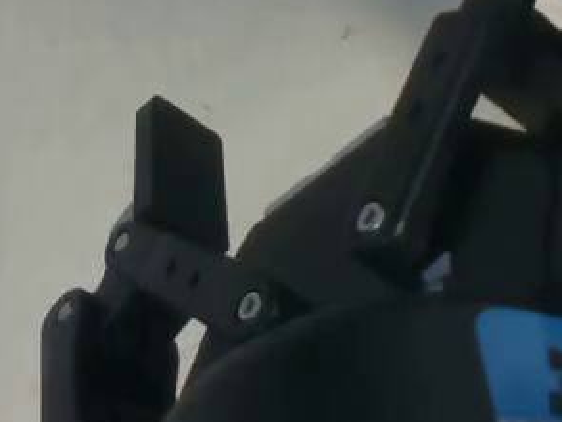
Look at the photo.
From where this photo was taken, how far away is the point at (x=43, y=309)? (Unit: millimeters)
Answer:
567 mm
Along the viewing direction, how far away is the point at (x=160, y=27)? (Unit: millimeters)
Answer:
529 mm
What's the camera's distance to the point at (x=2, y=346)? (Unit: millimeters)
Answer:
569 mm
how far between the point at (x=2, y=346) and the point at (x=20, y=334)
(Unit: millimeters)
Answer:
10 mm
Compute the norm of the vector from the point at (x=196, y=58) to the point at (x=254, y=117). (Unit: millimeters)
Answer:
43 mm
